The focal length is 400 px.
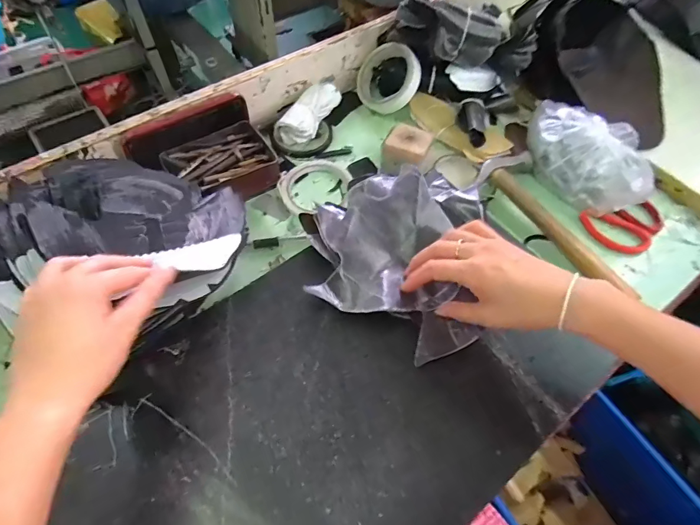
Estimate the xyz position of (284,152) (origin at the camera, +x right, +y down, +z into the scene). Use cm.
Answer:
(-9.1, -15.4, 56.7)

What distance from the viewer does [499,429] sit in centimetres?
36.9

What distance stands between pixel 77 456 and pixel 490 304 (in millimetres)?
374

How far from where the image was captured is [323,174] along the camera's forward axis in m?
0.55

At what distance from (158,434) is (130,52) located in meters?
1.86

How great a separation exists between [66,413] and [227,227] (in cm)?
22.4

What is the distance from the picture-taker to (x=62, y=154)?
1.489 ft

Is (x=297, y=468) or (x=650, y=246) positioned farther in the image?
(x=650, y=246)

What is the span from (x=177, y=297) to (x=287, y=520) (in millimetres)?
204

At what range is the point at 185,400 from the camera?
1.215 ft

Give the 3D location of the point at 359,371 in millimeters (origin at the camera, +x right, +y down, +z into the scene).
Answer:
(9, 105, 389)

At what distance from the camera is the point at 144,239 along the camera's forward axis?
393 millimetres

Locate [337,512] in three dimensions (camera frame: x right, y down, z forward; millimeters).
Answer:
(-10, 203, 328)

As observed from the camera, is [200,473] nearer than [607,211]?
Yes

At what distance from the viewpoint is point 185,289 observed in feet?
1.18

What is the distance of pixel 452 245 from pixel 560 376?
0.17m

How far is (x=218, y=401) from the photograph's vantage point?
1.214 feet

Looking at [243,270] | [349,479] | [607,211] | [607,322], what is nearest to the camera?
[607,322]

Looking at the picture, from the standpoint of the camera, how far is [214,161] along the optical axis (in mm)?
514

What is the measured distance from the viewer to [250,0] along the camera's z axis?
5.145ft

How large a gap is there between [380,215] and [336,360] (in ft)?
0.54

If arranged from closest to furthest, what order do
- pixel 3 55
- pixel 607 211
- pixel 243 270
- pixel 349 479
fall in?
pixel 349 479 < pixel 243 270 < pixel 607 211 < pixel 3 55
